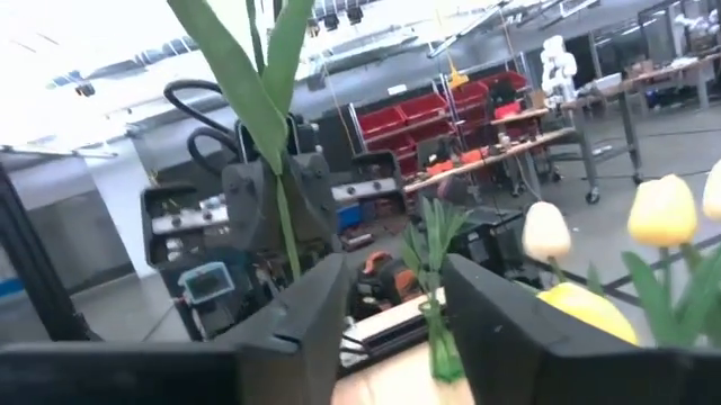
(1) Which horizontal direction in the image must a gripper holding the broad green leaf at (231, 66) go to deliver it to the long leaf at (655, 303), left or right?
Solution: right
(2) Which way should a wrist camera swing, right or left, to re-center its view from the broad green leaf at (231, 66) to the long leaf at (655, 303)?
Solution: right
(3) If a gradient fades the image to black at its bottom edge, which of the long leaf at (655, 303) or the broad green leaf at (231, 66) would be dimmed more?
Solution: the long leaf
(4) If rows were numbered upward starting from the bottom edge, which of the broad green leaf at (231, 66) or the long leaf at (655, 303) would be in a lower-numbered row?
Solution: the long leaf
